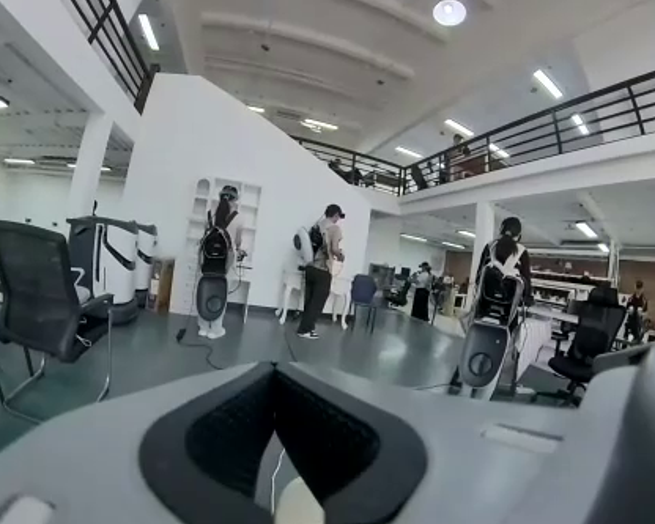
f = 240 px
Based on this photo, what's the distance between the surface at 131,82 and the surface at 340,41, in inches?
192.3 inches
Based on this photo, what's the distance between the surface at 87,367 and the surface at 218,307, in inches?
48.6 inches
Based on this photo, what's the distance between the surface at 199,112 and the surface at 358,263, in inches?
143.6 inches
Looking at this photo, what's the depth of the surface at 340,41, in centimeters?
About 461.4 centimeters from the camera.
